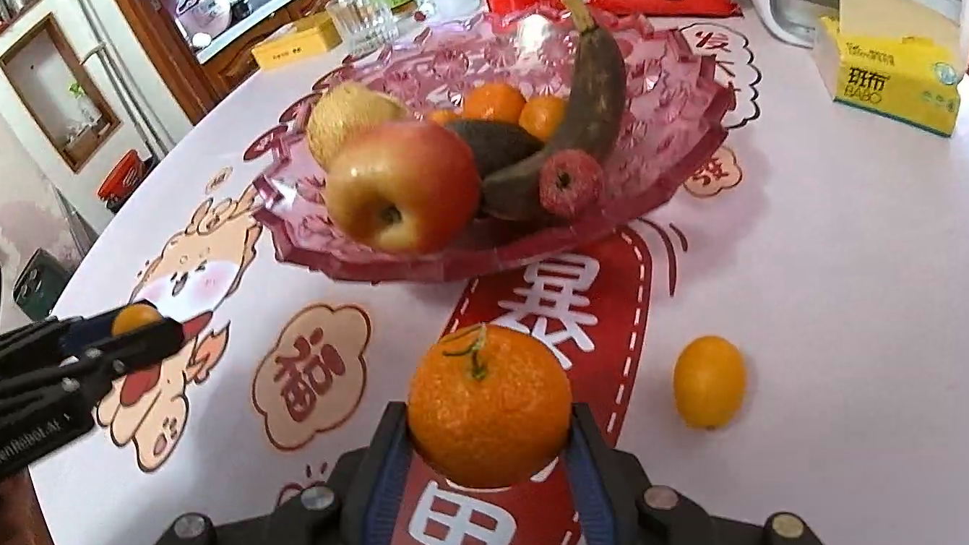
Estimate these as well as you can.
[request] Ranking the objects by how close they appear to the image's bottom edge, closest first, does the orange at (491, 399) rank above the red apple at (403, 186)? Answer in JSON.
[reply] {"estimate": "yes"}
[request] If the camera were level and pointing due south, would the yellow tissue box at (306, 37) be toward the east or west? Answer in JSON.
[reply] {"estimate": "east"}
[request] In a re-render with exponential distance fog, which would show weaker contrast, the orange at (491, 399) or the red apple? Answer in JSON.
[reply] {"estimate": "the red apple"}
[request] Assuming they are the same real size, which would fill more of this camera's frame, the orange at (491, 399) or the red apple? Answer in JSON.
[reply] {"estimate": "the orange"}
